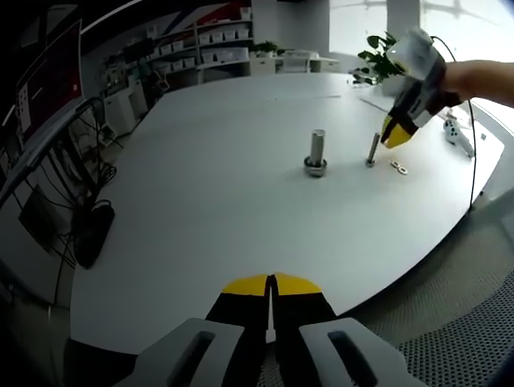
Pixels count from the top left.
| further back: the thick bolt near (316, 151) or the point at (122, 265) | the thick bolt near (316, 151) |
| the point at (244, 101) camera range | 575 millimetres |
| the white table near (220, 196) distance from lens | 262 millimetres |
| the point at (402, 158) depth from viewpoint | 296 millimetres |
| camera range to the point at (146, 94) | 3024 millimetres |
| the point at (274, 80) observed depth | 837 millimetres |
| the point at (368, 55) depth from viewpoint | 617 millimetres |
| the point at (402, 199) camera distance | 222 millimetres |
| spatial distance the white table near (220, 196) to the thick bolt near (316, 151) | 148 millimetres |
